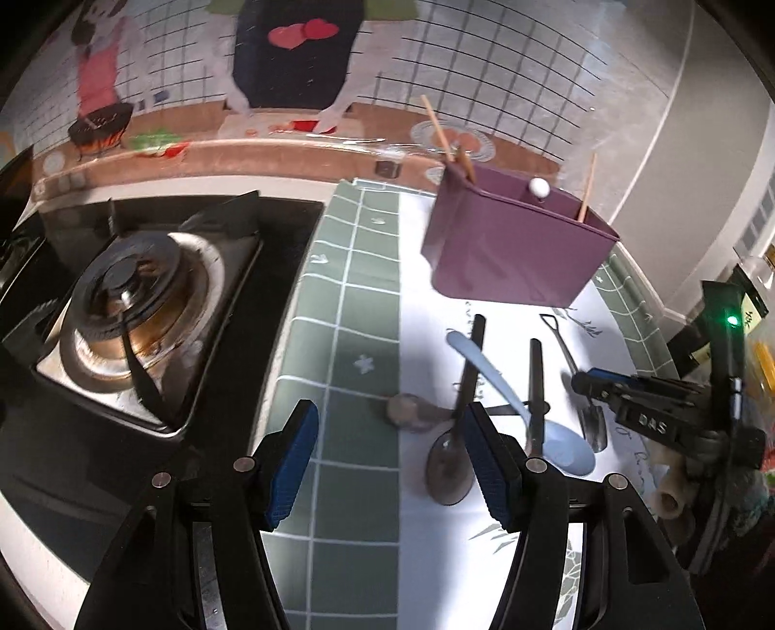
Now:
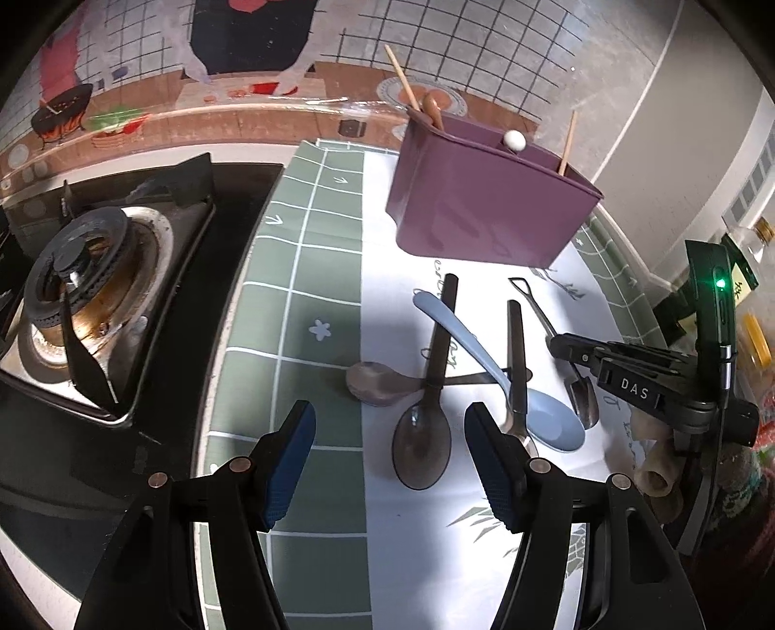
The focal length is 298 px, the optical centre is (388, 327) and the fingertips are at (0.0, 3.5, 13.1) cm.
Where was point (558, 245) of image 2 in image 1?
[578, 285]
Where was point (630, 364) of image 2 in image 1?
[648, 400]
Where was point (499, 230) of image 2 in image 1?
[524, 273]
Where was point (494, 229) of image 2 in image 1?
[520, 272]
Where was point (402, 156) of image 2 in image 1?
[437, 203]
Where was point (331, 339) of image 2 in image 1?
[374, 373]
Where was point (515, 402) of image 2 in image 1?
[534, 432]
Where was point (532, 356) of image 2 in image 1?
[550, 390]
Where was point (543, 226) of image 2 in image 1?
[564, 268]
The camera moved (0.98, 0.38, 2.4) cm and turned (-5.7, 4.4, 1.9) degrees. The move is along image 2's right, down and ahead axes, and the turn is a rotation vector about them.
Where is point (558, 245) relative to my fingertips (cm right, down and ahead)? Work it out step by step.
In image 1: (578, 285)
Lens distortion: too large to triangulate
Depth by eye ≈ 25.9 cm
Right of the camera ≈ 17.3 cm
Down from the camera ≈ -8.3 cm
Offset = (right, down, depth) − fingertips = (17.3, -8.3, 25.9) − (0.0, 3.5, 13.1) = (17.3, -11.8, 12.8) cm
Would the fingertips close on that exact spot? no
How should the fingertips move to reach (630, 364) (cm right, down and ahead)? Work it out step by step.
In image 1: (648, 400)
Lens distortion: too large to triangulate
Depth by eye ≈ 13.0 cm
Right of the camera ≈ 14.1 cm
Down from the camera ≈ 2.2 cm
Offset = (right, down, depth) − fingertips = (14.1, 2.2, 13.0) − (0.0, 3.5, 13.1) = (14.1, -1.3, -0.1) cm
Would the fingertips close on that exact spot? no
